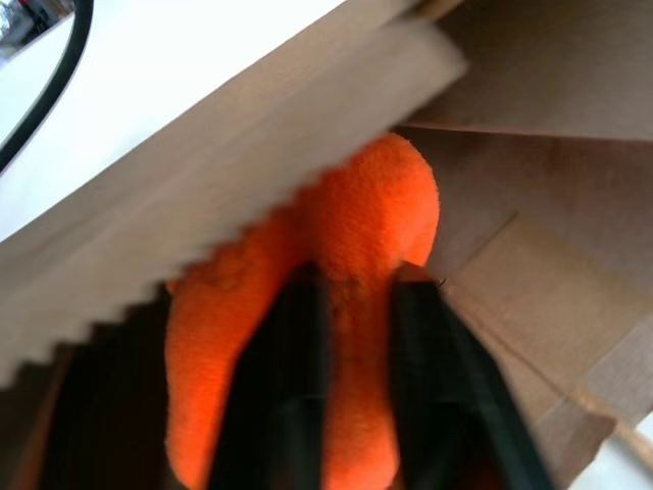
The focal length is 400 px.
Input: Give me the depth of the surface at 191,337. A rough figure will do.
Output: About 3 inches.
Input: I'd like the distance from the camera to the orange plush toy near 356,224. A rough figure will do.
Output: It's roughly 3 inches from the lens.
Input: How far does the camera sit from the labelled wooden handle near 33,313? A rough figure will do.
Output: I don't see a labelled wooden handle.
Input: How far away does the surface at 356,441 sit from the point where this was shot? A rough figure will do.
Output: Maybe 3 inches.
